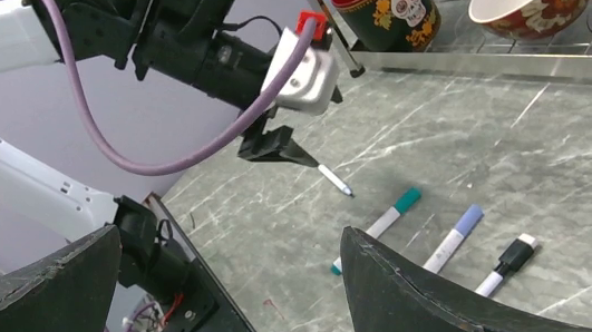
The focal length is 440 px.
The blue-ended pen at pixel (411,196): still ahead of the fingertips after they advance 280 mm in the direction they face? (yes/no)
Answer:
no
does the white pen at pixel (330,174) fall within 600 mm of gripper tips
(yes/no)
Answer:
yes
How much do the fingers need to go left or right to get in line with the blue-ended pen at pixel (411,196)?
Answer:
right by 178 mm
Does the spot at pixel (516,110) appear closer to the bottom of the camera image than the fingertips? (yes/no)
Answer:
no
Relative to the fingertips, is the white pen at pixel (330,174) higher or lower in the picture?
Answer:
higher
